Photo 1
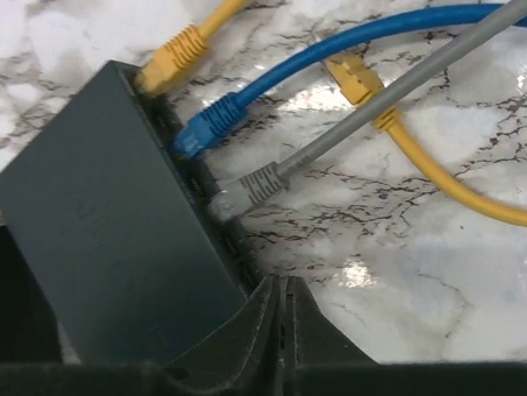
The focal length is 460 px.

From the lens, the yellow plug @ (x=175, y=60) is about 18.7 cm away.
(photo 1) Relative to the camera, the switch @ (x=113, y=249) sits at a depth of 20.0 cm.
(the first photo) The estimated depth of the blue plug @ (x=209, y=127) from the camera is 18.2 cm.
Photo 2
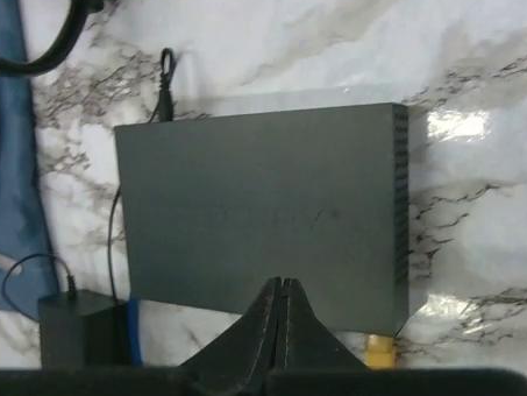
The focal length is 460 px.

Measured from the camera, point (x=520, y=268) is 18.0 cm away.
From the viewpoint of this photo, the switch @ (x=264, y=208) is 21.6 cm away.
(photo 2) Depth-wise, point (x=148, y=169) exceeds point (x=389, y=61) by 4.9 cm.
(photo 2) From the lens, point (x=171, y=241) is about 25.0 cm away.
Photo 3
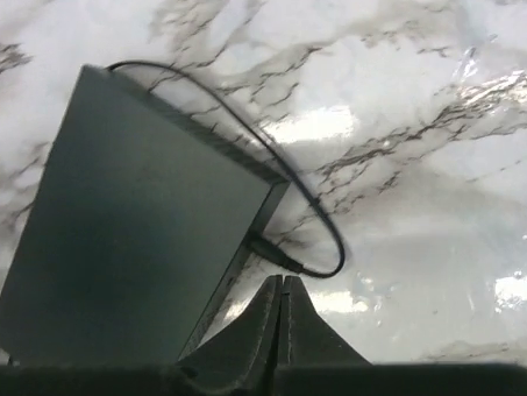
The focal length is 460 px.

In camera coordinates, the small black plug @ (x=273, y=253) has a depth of 20.6 cm.
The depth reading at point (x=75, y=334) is 22.6 cm.
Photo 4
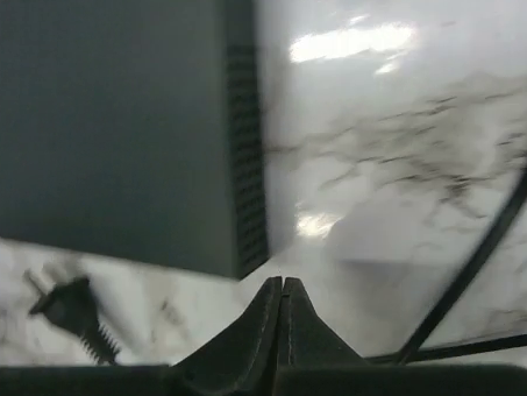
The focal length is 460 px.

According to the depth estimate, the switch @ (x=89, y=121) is 17.0 cm from the camera.
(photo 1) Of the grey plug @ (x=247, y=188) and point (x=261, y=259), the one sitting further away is point (x=261, y=259).
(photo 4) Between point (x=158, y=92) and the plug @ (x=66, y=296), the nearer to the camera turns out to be point (x=158, y=92).
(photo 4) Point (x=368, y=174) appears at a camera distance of 15.1 cm.
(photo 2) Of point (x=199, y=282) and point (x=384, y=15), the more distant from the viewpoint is point (x=199, y=282).
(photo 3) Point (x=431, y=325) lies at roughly 19.1 cm from the camera.
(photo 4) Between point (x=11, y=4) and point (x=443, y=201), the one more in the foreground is point (x=443, y=201).
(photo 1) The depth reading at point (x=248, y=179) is 17.8 cm.
